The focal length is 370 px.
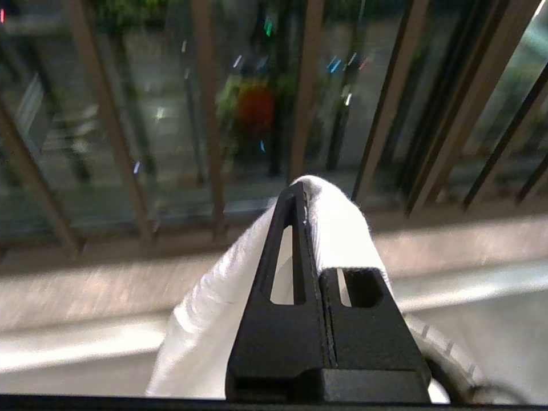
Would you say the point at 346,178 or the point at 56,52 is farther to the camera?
the point at 346,178

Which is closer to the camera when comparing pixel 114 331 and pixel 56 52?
pixel 56 52

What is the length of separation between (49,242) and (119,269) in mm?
131

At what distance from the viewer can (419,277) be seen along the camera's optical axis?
73.7 cm

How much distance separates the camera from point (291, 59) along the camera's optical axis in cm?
52.0

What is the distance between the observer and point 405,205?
761 mm

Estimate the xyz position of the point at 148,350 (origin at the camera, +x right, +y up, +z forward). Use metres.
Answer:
(-0.279, -0.322, 0.823)

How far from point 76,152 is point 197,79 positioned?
239 millimetres

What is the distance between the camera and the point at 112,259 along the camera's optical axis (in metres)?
0.70

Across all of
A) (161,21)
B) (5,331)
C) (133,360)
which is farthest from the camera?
(133,360)

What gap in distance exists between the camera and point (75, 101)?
53.7 centimetres

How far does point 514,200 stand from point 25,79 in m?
0.92

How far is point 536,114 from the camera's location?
0.61 meters

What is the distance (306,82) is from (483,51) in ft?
0.83

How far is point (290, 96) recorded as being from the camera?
22.05 inches

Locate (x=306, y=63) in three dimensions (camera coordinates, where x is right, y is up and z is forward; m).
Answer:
(0.045, 0.194, 0.509)

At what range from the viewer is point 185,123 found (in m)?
0.59

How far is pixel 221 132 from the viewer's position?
60.3 centimetres

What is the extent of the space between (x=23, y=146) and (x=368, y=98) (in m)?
0.54

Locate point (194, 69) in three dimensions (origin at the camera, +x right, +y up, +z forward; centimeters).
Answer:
(-11.0, 18.8, 52.0)

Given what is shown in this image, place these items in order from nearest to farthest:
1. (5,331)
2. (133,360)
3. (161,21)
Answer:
(161,21)
(5,331)
(133,360)

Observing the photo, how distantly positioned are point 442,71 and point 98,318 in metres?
0.71

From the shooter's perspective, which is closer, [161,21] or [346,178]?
[161,21]
